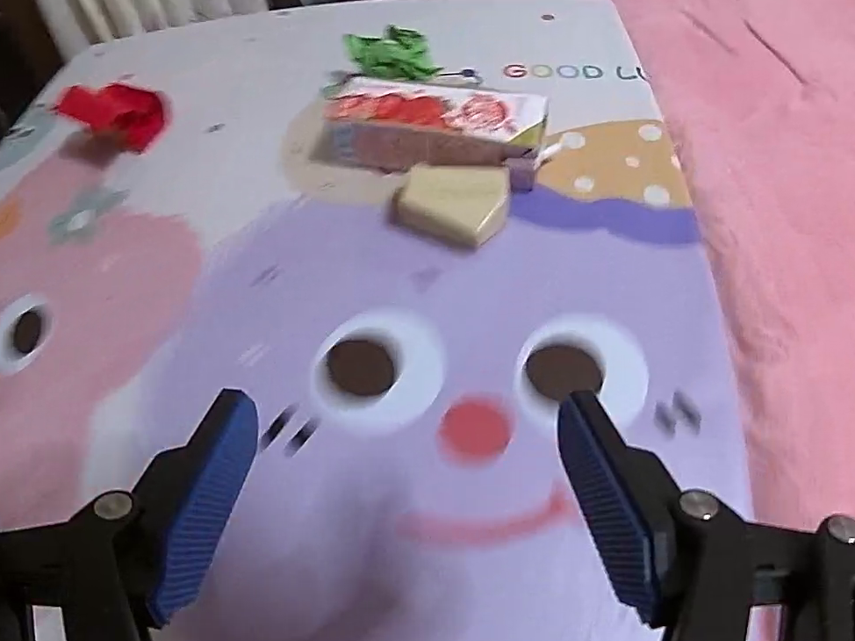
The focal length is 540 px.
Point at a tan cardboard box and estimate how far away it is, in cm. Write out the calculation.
Pixel: (451, 207)
Opposite edges: (391, 205), (508, 209)
Size in the image = √((508 - 391)² + (209 - 205)²) = 117 px
Actual size ≈ 7.1 cm
Depth = focal length · actual size / size in the image = 540 · 7.1 / 117 = 32.8 cm
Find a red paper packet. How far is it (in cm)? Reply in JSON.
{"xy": [113, 112], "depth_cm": 40.0}
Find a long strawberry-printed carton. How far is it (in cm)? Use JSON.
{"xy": [434, 126], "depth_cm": 33.8}
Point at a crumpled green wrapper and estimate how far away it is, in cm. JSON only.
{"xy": [391, 51], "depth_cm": 40.4}
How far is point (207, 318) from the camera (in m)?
0.314
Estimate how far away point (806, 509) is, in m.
0.308
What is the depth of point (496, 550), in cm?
21.4
